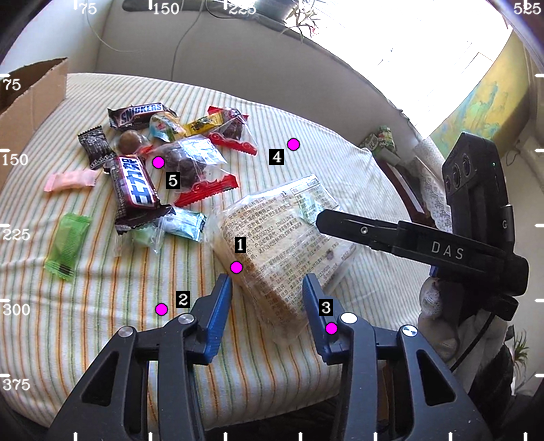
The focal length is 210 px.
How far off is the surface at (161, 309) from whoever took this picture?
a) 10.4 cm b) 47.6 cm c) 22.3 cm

a

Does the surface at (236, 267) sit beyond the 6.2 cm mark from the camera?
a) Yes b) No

a

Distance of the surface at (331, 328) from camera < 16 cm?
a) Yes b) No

a

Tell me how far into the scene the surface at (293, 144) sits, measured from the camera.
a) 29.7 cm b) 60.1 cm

a

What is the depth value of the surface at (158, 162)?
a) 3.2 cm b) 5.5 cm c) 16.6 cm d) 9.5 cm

c

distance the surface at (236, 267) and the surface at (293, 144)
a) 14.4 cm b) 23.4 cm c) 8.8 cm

b

